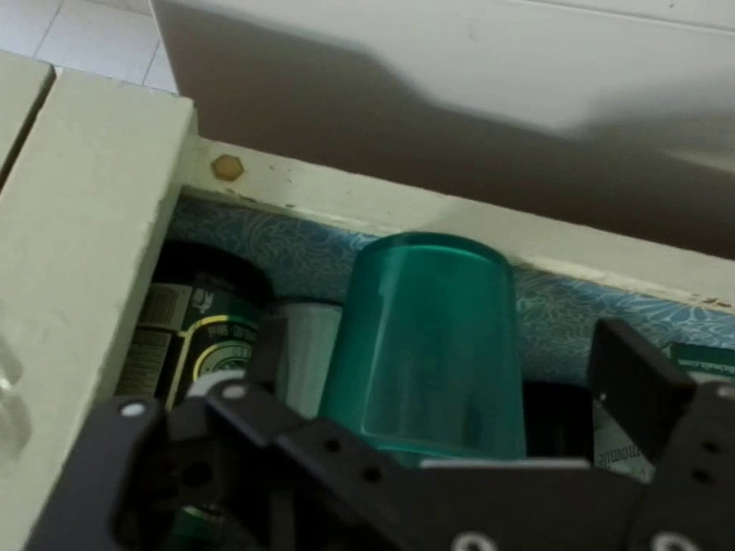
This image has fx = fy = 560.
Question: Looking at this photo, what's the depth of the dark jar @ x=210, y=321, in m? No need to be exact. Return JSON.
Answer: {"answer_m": 0.22}

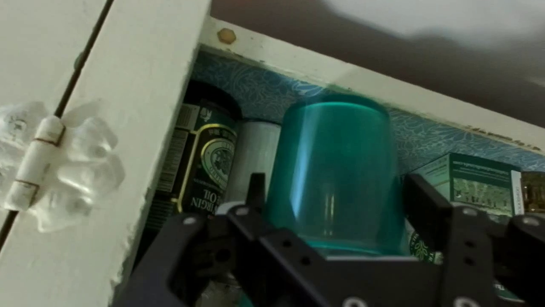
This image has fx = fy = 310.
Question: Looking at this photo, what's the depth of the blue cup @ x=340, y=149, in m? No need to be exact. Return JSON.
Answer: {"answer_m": 0.16}

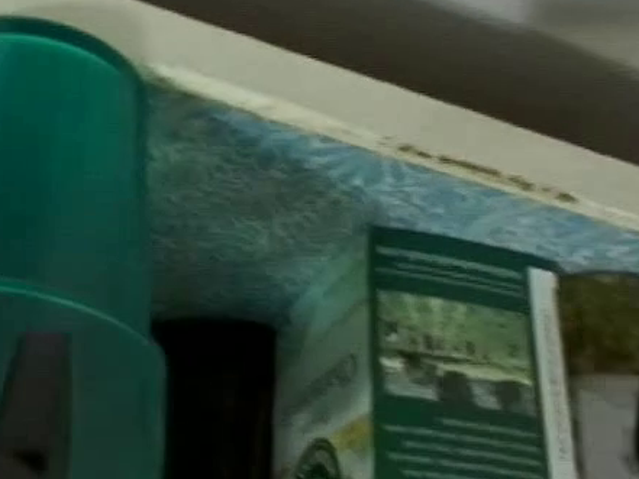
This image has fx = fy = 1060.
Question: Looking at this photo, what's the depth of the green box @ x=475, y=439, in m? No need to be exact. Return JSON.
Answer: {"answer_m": 0.33}

